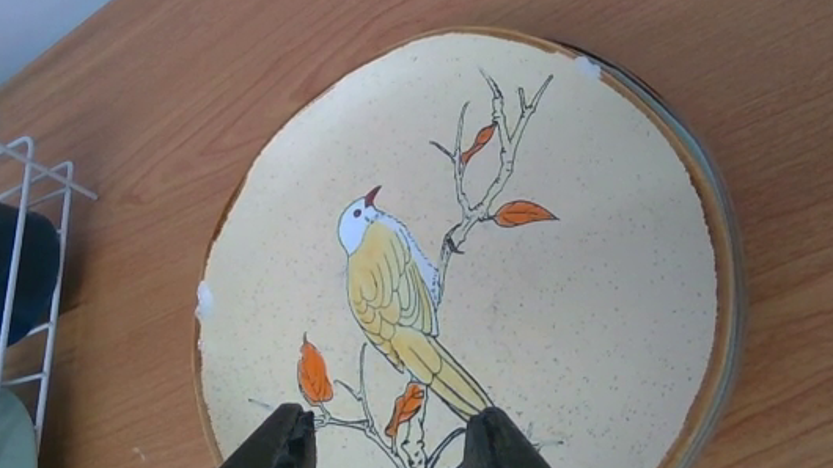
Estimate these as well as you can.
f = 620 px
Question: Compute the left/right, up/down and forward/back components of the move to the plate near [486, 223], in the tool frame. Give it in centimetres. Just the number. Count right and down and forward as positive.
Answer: 3.2, 2.8, 12.3

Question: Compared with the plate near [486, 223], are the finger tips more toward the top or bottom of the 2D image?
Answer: Bottom

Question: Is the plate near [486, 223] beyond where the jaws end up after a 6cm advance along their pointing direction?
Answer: Yes

